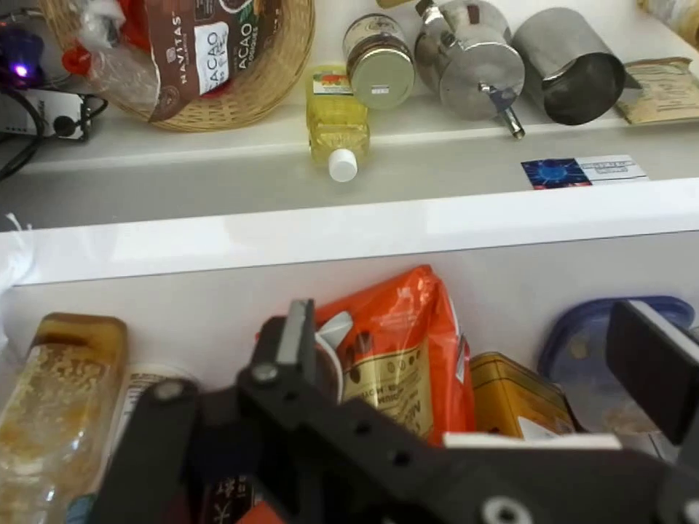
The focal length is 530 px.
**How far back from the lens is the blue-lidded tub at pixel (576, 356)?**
Roughly 0.287 m.

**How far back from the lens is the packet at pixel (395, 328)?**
Roughly 0.234 m.

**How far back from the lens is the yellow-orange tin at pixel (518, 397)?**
Roughly 0.293 m.

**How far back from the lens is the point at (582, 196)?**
Roughly 0.274 m.

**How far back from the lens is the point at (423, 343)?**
Roughly 0.229 m.

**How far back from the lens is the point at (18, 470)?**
Roughly 0.223 m.

